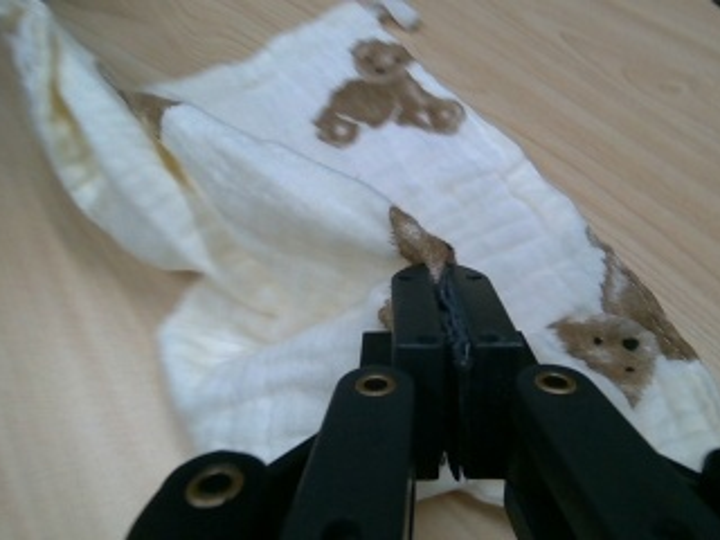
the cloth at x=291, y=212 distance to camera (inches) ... 6.0
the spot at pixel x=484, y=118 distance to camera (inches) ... 8.7
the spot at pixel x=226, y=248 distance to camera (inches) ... 6.6
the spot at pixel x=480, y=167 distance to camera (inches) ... 8.1
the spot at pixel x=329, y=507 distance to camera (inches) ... 1.9
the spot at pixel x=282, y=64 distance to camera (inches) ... 10.2
